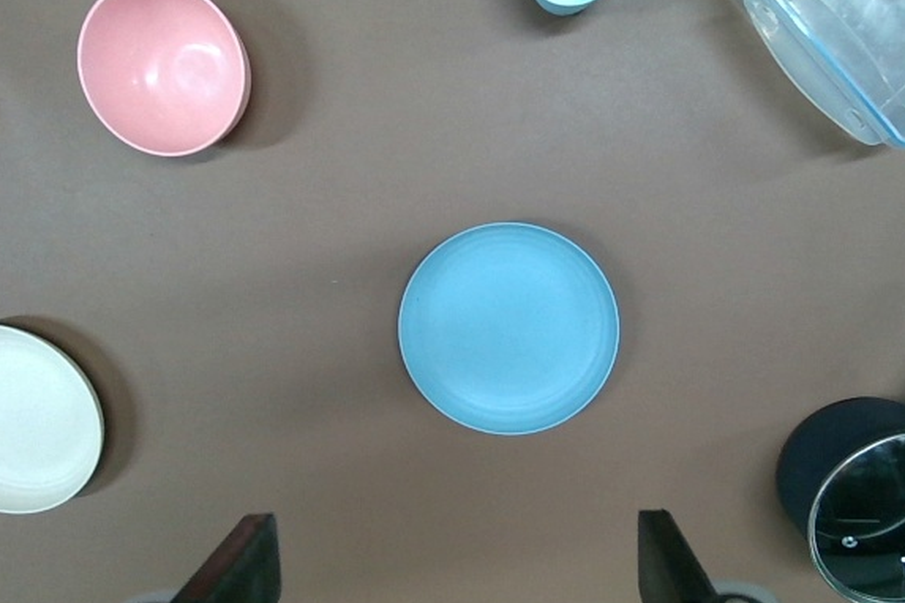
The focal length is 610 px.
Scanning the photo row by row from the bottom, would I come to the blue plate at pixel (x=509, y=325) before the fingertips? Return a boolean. False.
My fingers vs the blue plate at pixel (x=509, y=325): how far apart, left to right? 2.2 centimetres to the right.
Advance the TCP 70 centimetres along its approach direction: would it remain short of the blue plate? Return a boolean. False
